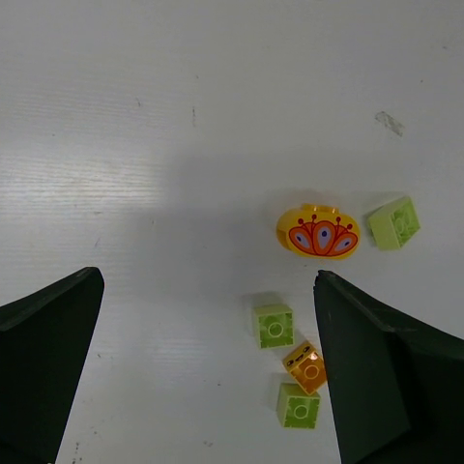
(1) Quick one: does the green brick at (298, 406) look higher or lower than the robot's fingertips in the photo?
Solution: lower
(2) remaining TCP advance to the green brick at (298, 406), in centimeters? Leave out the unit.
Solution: 1.4
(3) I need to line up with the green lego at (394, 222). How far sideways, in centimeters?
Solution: 15.4 right
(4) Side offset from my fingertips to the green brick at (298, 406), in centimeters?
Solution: 7.7 right
